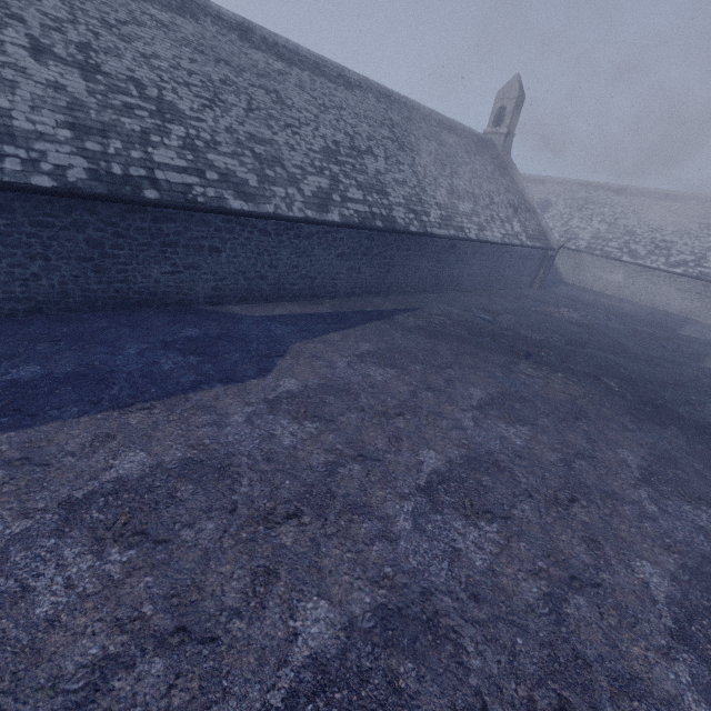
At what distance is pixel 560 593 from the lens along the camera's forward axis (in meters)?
4.43

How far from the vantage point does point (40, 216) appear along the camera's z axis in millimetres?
7637

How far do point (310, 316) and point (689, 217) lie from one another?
3570cm

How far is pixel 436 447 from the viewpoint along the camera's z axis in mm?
6660

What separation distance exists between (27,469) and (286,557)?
3587 mm

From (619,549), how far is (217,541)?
5.67 meters

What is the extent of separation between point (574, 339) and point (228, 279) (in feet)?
46.5

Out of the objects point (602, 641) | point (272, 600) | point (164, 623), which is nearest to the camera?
point (164, 623)

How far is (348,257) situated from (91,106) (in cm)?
823

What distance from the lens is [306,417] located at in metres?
6.75

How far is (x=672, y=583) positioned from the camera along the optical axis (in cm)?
488

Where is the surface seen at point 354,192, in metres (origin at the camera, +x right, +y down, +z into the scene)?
(-0.02, -6.25, 13.65)

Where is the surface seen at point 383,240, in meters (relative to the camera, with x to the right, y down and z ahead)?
(1.15, -4.68, 14.46)

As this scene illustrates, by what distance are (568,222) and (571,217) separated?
2.60 feet

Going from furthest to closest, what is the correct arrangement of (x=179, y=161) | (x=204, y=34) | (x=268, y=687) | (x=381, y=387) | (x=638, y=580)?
(x=204, y=34), (x=179, y=161), (x=381, y=387), (x=638, y=580), (x=268, y=687)

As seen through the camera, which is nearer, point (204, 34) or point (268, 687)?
point (268, 687)

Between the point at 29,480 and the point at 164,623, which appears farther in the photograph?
the point at 29,480

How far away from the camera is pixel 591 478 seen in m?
6.68

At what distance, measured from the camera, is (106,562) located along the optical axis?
3.78 meters

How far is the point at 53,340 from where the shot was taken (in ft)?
24.7

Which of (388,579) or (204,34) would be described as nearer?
(388,579)

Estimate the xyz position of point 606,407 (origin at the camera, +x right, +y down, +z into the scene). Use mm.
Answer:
(6810, 1404, 9664)

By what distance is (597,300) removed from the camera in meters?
26.2
